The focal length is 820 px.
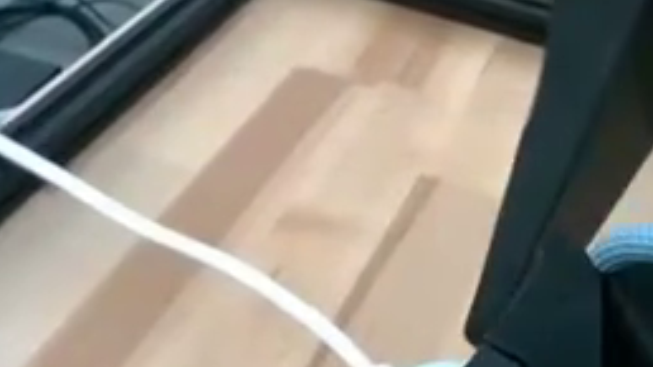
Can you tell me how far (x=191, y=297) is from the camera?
1.106ft

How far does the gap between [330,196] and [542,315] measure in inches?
11.65

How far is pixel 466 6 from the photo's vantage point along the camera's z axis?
1.523 ft

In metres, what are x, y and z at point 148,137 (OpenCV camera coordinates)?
(-0.078, -0.021, 0.402)

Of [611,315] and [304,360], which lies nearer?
[611,315]

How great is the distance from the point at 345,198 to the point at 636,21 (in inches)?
9.69

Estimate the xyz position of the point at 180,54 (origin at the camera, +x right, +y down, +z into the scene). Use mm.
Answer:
(-71, -67, 446)

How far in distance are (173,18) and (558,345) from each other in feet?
1.30

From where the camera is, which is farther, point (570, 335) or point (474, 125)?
point (474, 125)

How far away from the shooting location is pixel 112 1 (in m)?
1.86

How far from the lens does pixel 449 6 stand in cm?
46.8

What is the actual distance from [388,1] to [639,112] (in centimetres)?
35.1

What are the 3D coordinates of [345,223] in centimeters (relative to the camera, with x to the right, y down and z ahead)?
(1.0, 1.7, 36.2)

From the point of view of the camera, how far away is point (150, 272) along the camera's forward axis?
1.135 ft

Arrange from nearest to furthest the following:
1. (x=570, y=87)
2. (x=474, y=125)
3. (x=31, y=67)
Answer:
(x=570, y=87)
(x=474, y=125)
(x=31, y=67)

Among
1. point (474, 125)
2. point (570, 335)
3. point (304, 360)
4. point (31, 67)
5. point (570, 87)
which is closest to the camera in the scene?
point (570, 335)

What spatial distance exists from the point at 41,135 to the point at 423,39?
0.650ft

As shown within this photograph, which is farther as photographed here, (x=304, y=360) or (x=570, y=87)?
(x=304, y=360)

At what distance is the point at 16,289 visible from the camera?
0.34m

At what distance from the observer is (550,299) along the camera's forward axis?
0.268 ft

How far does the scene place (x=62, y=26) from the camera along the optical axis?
1773mm

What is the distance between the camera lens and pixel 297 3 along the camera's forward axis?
19.02 inches

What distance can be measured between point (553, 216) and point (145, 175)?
10.71 inches
